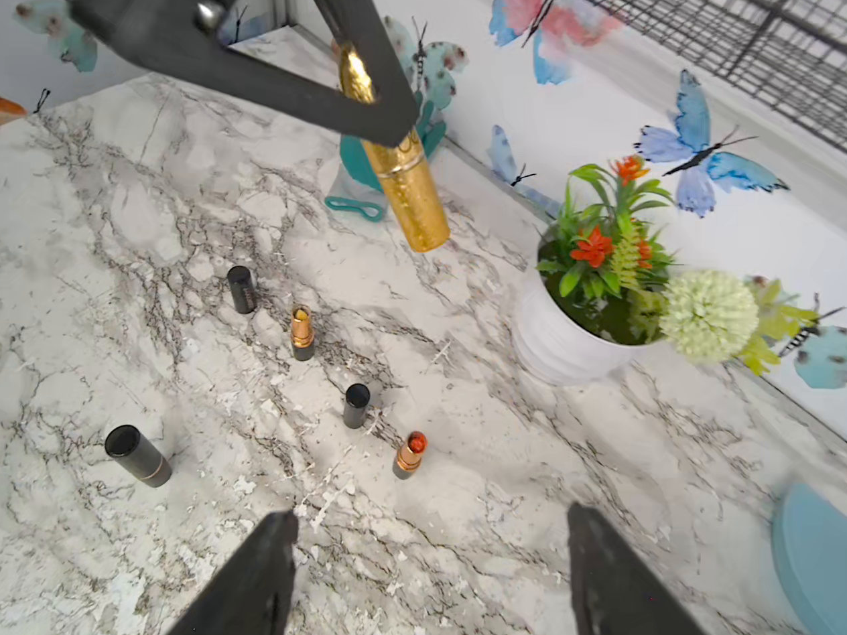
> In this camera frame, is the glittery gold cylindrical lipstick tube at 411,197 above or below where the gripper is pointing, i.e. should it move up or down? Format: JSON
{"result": "up"}
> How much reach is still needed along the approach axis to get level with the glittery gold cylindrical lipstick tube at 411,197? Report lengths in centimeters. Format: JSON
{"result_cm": 9.2}
